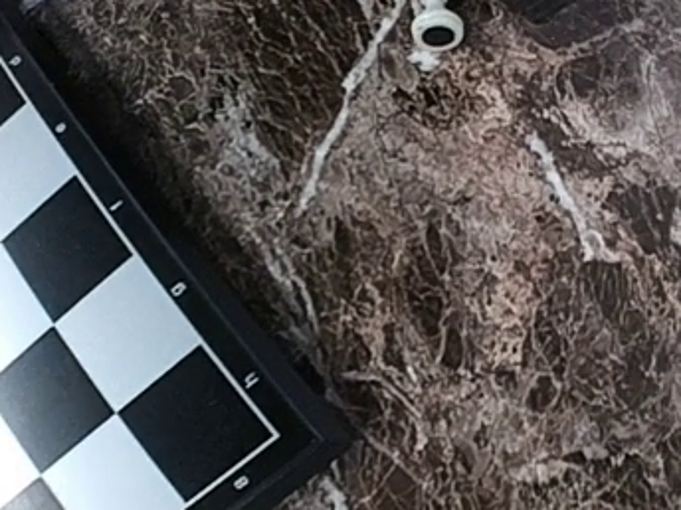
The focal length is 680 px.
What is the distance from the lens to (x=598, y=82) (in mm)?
202

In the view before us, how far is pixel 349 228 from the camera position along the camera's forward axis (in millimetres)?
199

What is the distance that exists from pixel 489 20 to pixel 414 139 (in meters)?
0.048

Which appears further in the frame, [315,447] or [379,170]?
[379,170]

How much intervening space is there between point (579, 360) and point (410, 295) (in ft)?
0.176

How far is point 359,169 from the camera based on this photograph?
20.2 cm

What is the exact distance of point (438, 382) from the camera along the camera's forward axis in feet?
0.628

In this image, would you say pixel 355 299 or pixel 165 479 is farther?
pixel 355 299

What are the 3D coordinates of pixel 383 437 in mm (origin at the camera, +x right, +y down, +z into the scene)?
(12, 52, 190)

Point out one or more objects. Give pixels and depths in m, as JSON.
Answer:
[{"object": "board", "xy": [46, 350], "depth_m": 0.182}]

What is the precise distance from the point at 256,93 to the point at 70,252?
0.246 ft

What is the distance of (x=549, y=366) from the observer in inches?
7.49

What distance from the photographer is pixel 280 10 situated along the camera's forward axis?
21.1 centimetres

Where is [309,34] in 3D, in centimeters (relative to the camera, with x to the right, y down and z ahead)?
(-1.0, -7.0, 20.9)

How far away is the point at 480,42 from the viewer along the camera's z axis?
0.675 ft

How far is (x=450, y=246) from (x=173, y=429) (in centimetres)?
9.4

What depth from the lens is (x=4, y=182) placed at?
0.190 metres
